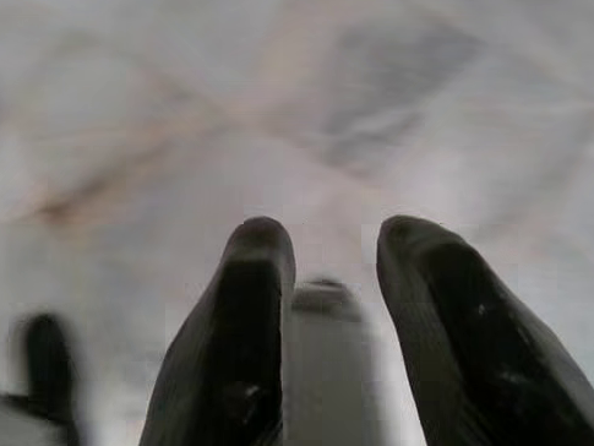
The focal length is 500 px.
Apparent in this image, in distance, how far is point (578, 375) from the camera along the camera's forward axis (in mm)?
79

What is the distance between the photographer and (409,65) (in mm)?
673

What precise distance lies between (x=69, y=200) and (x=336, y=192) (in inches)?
14.05

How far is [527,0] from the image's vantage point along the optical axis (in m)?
0.737

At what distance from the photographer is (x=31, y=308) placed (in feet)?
2.045

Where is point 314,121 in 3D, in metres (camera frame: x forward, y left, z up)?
(0.651, -0.023, 0.135)

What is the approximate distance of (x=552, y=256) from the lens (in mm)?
610

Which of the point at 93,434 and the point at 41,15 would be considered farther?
the point at 41,15

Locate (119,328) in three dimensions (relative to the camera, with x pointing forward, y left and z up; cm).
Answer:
(61.6, 22.2, -13.2)

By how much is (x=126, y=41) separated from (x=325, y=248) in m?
0.428

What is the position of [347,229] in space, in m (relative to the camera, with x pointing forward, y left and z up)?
(0.623, -0.063, -0.008)

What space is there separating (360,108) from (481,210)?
0.667ft

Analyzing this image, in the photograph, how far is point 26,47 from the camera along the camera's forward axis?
72.0cm

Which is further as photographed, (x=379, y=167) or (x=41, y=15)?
(x=41, y=15)

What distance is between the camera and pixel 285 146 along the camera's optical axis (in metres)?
0.645

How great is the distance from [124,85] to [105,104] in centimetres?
3.9

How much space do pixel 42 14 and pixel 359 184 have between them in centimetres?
55.1

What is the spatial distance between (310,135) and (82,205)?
0.318 meters

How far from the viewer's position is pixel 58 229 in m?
0.641

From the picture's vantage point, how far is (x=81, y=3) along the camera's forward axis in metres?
0.725
